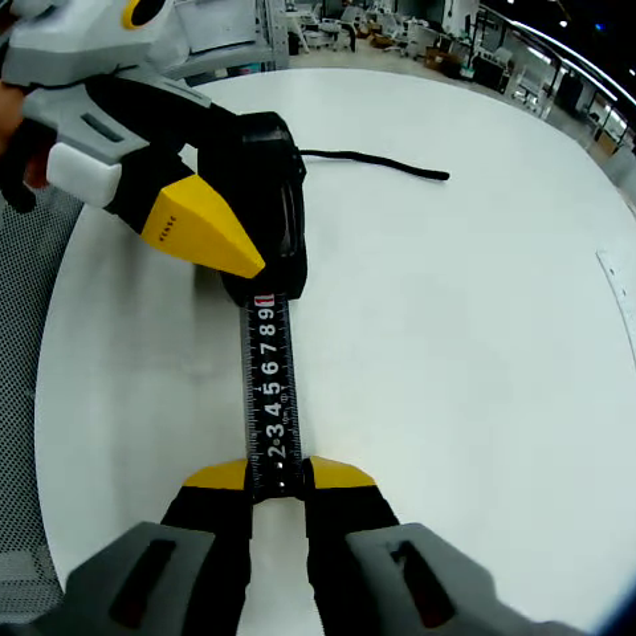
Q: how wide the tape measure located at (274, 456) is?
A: 0.02 m
